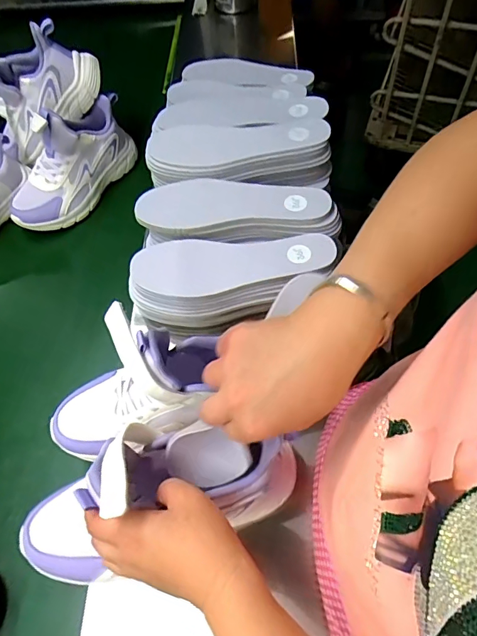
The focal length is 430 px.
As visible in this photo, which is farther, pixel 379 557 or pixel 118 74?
pixel 118 74

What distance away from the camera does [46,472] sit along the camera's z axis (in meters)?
0.48

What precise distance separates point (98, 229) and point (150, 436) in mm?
430

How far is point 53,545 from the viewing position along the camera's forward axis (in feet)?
1.22

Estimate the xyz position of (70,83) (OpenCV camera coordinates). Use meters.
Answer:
(-0.245, -0.342, 0.631)

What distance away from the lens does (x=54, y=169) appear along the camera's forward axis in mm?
638

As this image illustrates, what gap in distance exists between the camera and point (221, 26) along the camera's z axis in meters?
0.98

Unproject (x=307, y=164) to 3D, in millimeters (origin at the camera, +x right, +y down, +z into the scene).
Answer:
(91, -201, 566)

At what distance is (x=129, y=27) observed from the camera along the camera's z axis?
117.6 centimetres

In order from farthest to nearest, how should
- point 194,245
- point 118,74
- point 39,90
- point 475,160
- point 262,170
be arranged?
point 118,74
point 39,90
point 262,170
point 194,245
point 475,160

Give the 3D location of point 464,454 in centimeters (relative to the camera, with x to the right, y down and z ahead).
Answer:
(9.8, 5.9, 18.8)

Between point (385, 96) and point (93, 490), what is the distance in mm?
1753

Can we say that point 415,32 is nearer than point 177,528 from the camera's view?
No

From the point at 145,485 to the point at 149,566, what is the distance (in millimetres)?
143

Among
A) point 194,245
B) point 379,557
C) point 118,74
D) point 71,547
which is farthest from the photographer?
point 118,74

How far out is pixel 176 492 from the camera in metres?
0.31

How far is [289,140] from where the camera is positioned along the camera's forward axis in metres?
0.57

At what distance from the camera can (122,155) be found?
705 mm

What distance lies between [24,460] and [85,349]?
0.471 feet

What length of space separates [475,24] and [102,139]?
53.01 inches

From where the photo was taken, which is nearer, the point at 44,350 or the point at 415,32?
the point at 44,350

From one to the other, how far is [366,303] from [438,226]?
7.4cm

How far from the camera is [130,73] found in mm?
1322
